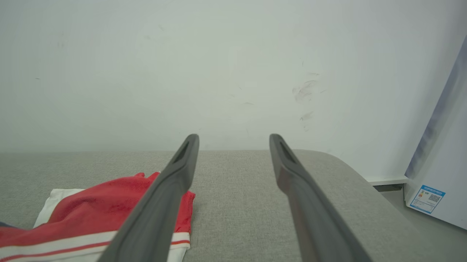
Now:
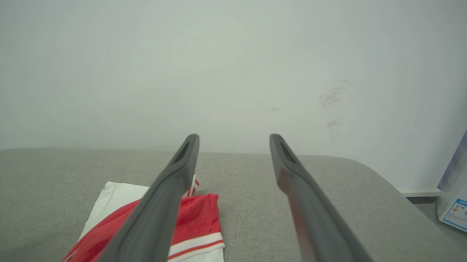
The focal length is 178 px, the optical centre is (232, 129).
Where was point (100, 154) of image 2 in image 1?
[53, 158]
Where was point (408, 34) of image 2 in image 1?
[375, 27]
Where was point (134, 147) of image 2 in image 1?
[98, 148]
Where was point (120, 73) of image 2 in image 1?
[77, 67]
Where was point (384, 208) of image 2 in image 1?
[353, 201]
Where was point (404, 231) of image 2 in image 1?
[373, 224]
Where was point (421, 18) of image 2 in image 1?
[388, 11]
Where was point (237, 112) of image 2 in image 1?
[209, 107]
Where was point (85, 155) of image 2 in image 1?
[36, 160]
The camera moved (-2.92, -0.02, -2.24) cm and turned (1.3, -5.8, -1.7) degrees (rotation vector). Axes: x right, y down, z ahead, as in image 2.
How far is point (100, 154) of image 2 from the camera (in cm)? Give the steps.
In image 1: (53, 158)
Lens distortion: too large to triangulate
Estimated depth ≈ 45.8 cm
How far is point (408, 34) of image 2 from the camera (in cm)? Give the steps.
In image 1: (375, 27)
Lens distortion: too large to triangulate
Estimated depth ≈ 49.9 cm
